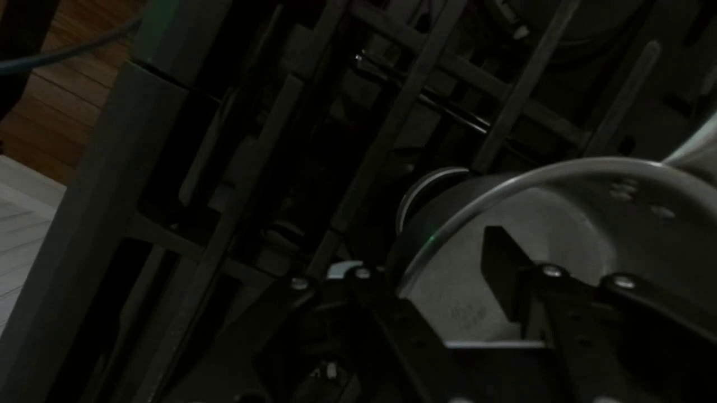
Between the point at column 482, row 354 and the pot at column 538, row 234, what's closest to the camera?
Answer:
The point at column 482, row 354.
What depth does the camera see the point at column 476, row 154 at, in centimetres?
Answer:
Approximately 21.5 cm.
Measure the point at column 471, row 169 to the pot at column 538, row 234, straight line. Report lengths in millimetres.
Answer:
Approximately 48 mm.
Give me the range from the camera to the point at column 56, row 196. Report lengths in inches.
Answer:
Approximately 40.7 in.
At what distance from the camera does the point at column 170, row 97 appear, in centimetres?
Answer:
Approximately 19.8 cm.
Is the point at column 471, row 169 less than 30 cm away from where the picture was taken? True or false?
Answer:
True.
